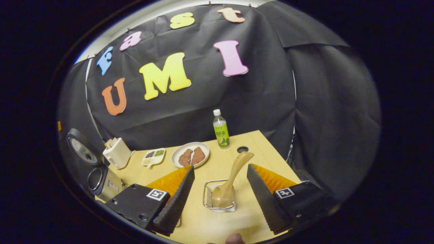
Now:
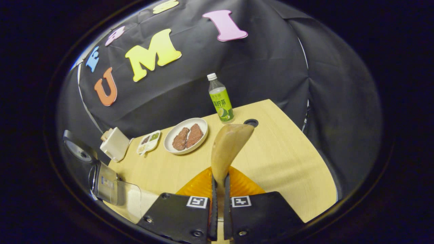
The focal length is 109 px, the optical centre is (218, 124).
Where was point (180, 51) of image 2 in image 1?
[190, 80]
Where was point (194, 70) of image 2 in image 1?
[200, 100]
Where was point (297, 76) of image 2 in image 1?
[285, 108]
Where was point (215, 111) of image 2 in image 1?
[214, 138]
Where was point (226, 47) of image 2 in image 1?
[229, 81]
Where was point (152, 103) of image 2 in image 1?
[159, 123]
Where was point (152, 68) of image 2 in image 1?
[163, 91]
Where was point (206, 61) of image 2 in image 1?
[211, 93]
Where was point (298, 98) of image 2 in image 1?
[285, 127]
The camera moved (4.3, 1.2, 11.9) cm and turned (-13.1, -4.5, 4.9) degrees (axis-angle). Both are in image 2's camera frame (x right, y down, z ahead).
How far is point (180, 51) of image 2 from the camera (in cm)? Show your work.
In image 1: (190, 80)
Lens distortion: too large to triangulate
Depth by eye ≈ 43.2 cm
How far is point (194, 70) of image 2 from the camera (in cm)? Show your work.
In image 1: (200, 100)
Lens distortion: too large to triangulate
Depth by eye ≈ 50.0 cm
